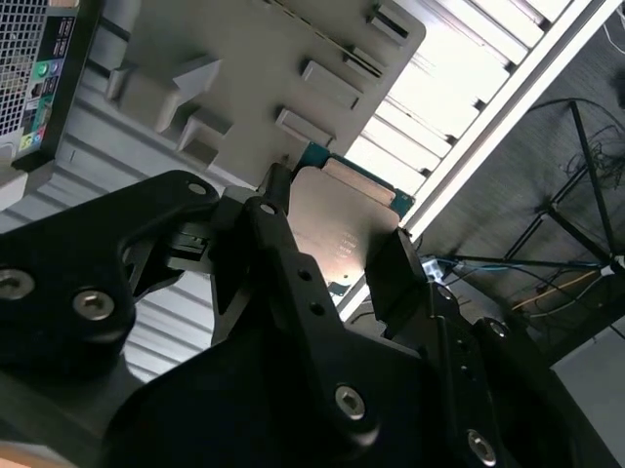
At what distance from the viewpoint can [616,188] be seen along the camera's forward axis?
1279 millimetres

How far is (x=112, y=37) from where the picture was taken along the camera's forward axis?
0.336m

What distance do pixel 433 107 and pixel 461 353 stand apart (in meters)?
0.322

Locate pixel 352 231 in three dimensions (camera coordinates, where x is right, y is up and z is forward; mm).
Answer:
(15, 0, 143)

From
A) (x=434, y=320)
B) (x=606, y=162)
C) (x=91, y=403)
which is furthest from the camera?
(x=606, y=162)

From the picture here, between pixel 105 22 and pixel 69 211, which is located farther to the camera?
pixel 105 22

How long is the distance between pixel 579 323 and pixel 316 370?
6.152 feet

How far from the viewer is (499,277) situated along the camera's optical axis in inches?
56.59

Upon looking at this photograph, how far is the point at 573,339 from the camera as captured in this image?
49.60 inches

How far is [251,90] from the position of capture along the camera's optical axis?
0.351 meters

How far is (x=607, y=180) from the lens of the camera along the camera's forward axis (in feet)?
4.149

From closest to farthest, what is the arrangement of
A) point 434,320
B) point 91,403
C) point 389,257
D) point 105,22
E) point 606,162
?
1. point 91,403
2. point 434,320
3. point 389,257
4. point 105,22
5. point 606,162

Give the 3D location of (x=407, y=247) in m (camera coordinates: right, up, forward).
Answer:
(0.035, -0.005, 0.138)

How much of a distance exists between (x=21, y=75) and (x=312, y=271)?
322 millimetres

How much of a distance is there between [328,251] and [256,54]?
256 millimetres

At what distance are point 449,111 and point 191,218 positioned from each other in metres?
0.331

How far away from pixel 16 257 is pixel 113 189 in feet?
1.261

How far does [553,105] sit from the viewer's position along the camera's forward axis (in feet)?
3.761

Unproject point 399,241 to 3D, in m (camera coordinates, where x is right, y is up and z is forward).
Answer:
(0.032, -0.003, 0.140)

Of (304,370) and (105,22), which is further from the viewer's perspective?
(105,22)

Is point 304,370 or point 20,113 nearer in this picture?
point 304,370

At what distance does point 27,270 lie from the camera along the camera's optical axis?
0.200ft

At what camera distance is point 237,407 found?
0.202 ft
